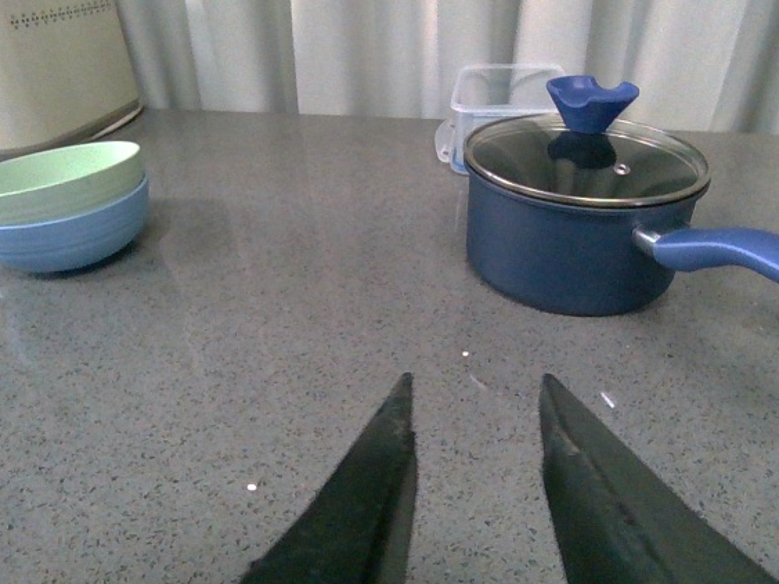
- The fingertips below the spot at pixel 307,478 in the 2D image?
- No.
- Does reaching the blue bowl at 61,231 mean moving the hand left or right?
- Left, judging by the image.
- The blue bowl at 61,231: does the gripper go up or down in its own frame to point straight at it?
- Go down.
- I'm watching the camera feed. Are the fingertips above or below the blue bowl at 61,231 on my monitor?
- The fingertips appear below the blue bowl at 61,231 in the frame.
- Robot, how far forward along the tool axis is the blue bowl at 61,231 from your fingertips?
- 10.5 inches in the pointing direction.
